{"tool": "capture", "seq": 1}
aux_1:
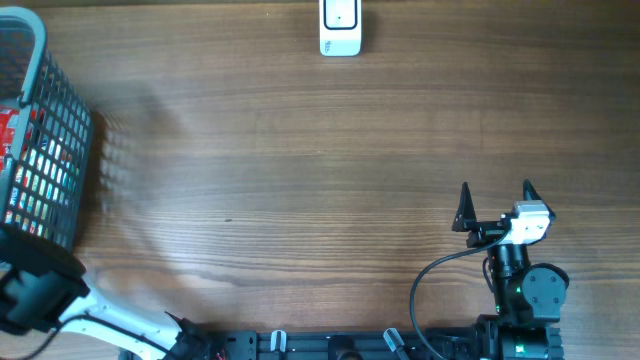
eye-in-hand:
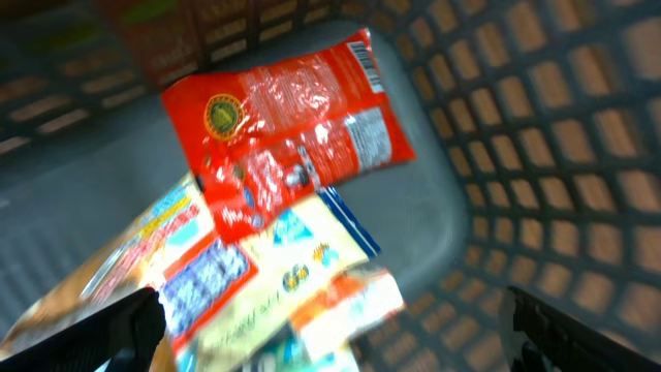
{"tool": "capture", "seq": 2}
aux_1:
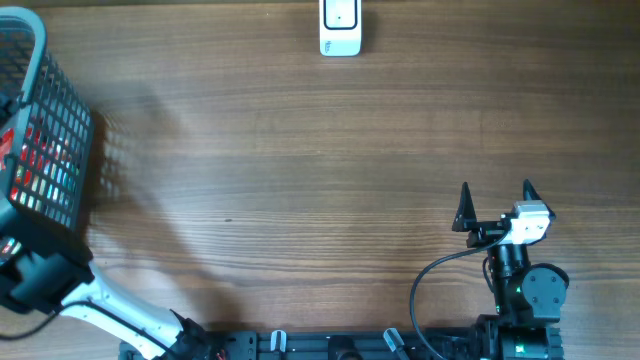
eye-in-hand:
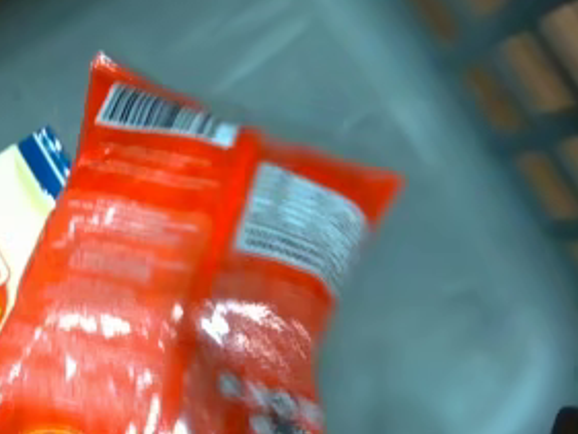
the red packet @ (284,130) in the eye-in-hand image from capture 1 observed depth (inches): 8.7
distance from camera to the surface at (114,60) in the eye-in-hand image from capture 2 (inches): 8.9
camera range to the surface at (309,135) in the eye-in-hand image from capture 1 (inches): 8.8
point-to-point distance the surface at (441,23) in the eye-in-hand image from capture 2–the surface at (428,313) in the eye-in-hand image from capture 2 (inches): 3.9
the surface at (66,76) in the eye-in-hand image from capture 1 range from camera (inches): 6.5
